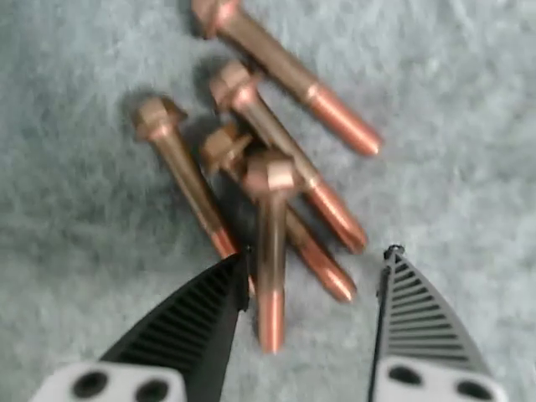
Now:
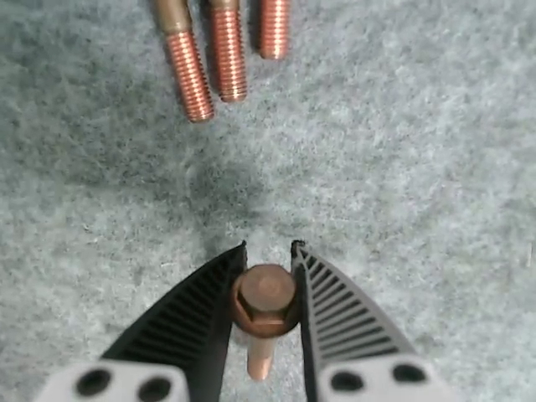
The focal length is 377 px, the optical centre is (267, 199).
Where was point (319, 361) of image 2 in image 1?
on the gripper
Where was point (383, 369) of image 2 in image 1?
on the gripper
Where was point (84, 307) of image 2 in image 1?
out of view
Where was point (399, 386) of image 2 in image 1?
on the gripper
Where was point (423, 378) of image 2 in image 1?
on the gripper
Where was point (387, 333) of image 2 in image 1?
on the gripper
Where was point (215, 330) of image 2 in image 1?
on the gripper
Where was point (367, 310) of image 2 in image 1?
on the gripper
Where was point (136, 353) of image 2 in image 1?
on the gripper
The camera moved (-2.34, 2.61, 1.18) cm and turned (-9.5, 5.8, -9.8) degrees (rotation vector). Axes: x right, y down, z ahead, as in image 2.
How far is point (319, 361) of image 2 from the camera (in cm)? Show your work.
Same point in image 1: it moves with the camera, so can't triangulate
Depth ≈ 8.0 cm
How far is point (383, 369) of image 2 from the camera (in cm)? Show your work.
Same point in image 1: it moves with the camera, so can't triangulate
Depth ≈ 7.5 cm
